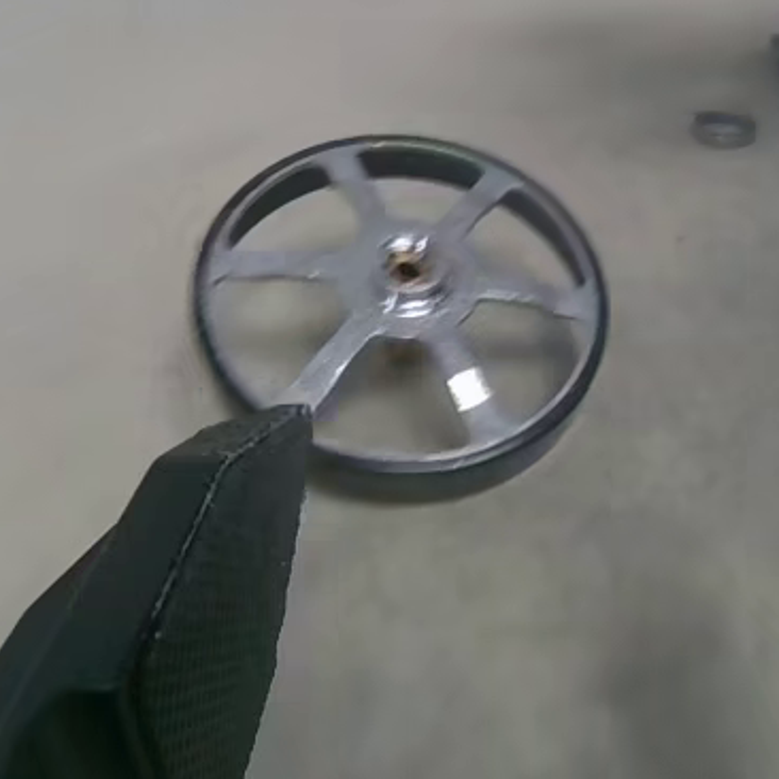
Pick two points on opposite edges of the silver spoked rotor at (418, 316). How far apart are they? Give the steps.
Physical size ≈ 7.6 cm
Edges: (252, 183), (561, 431)
Apparent size = √((561 − 252)² + (431 − 183)²) = 396 px
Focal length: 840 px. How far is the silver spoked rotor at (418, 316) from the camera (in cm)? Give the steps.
Depth = focal length × physical size ÷ apparent size = 840 × 7.6 ÷ 396 = 16.1 cm
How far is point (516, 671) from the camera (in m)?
0.131
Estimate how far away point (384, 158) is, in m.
0.166
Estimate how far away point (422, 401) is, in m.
0.171
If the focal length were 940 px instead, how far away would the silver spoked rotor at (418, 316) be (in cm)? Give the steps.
Depth = focal length × physical size ÷ apparent size = 940 × 7.6 ÷ 396 = 18.0 cm
